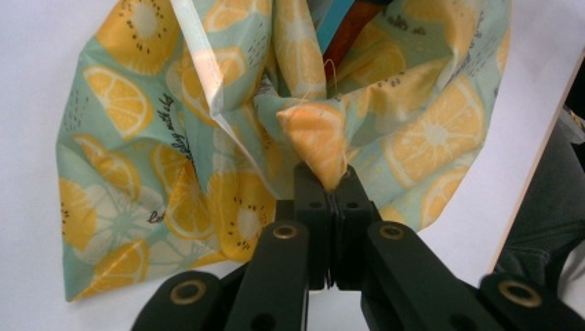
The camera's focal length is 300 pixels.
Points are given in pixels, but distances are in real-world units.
straight-line distance the spot at pixel (46, 155) to the spot at pixel (127, 280) = 74 mm
the spot at pixel (529, 54) camera range = 320 mm
the spot at pixel (66, 211) depth estimate = 113 mm
